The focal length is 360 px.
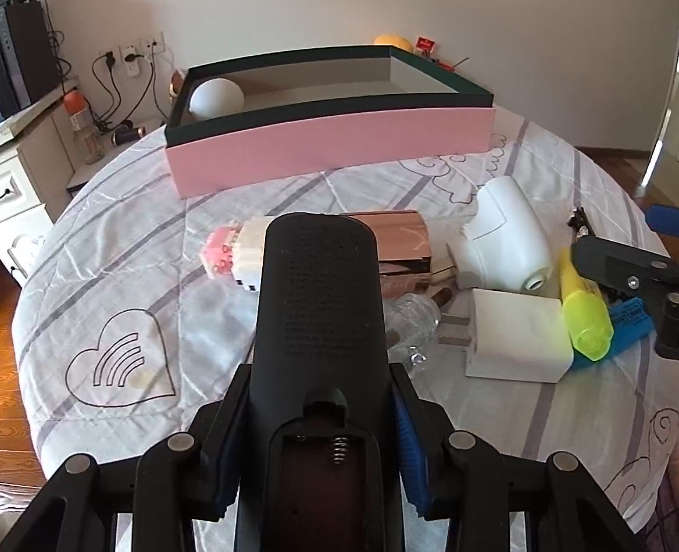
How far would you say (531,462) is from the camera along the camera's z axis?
70 millimetres

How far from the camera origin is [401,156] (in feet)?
0.954

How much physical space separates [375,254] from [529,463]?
0.091m

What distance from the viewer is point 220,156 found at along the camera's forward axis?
246 mm

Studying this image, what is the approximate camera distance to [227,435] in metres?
0.078

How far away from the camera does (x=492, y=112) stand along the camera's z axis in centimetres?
28.2

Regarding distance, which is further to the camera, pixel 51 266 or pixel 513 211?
pixel 51 266

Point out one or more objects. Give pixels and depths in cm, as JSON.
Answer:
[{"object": "pink-and-white block", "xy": [238, 252], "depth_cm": 18.0}, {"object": "white plug adapter", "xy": [518, 341], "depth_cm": 14.2}, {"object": "black remote control", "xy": [320, 305], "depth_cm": 11.5}]

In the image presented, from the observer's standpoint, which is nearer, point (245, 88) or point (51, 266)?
point (51, 266)

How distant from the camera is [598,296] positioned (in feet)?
0.468

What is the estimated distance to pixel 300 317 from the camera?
11.1 centimetres

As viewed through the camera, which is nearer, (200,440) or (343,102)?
(200,440)

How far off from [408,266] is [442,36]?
1.548m

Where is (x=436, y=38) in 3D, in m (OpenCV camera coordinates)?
(0.433, -1.014, 1.252)

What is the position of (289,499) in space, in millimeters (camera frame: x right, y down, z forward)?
(-11, 51, 70)

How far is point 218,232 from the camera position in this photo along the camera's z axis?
0.196 meters

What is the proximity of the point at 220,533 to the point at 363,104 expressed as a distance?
0.278 meters

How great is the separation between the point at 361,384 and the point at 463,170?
239 millimetres
